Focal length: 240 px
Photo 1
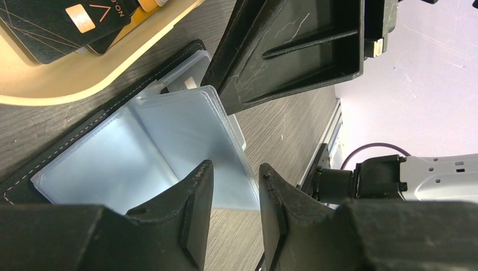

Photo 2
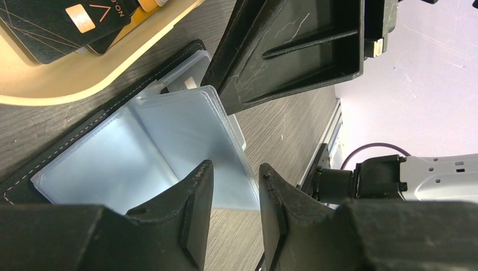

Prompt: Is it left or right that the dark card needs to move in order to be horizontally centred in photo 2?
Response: Right

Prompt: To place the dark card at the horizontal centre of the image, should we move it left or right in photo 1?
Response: Right

